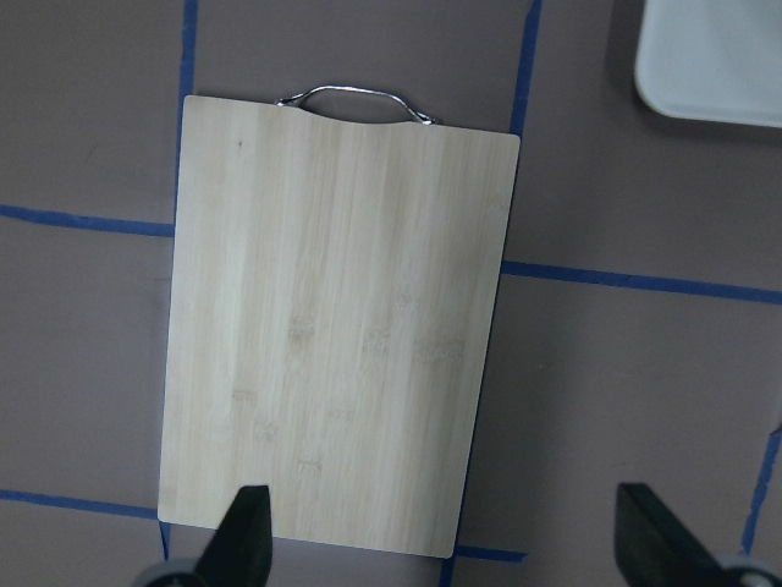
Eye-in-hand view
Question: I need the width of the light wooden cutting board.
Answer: Roughly 241 millimeters.

